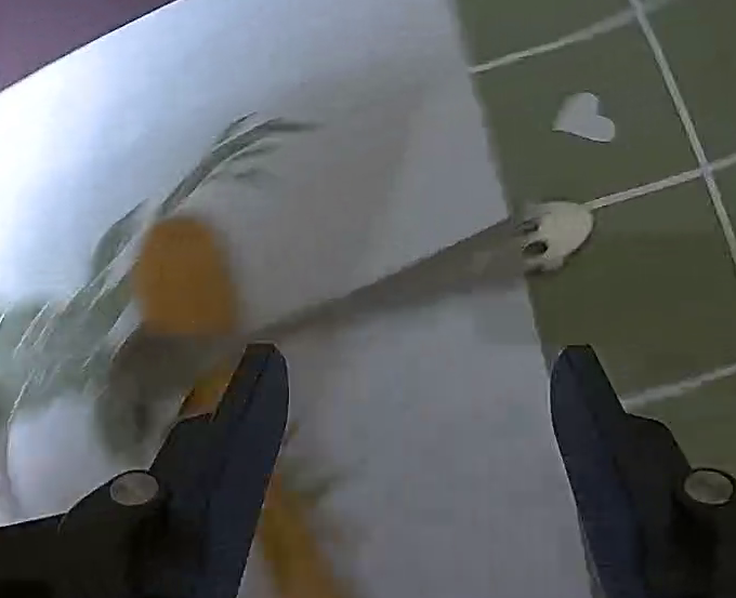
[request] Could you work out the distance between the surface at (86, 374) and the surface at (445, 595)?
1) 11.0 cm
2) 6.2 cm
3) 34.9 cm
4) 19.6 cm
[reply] 1) 11.0 cm
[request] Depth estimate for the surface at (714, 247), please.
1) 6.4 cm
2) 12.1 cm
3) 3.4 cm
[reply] 2) 12.1 cm
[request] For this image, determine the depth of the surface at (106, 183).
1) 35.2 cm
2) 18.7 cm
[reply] 2) 18.7 cm
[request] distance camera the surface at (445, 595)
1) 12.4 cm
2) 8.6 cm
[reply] 1) 12.4 cm
